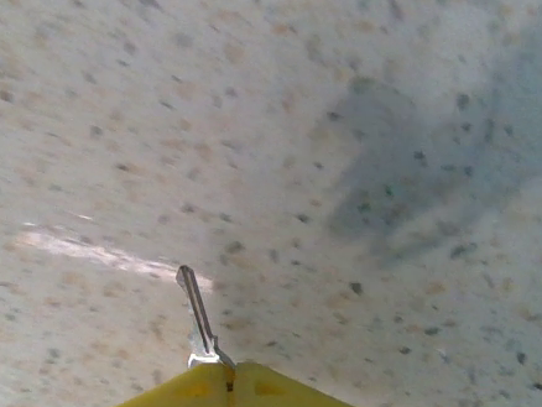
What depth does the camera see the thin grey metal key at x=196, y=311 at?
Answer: 4.2 in
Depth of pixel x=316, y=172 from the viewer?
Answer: 3.7 in
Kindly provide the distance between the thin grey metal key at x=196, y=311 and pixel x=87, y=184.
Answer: 1.4 in
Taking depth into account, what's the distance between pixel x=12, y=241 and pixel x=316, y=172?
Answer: 2.9 in
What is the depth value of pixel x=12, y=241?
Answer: 4.3 in
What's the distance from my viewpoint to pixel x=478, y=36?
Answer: 3.4 in
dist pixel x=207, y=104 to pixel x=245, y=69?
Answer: 0.4 in
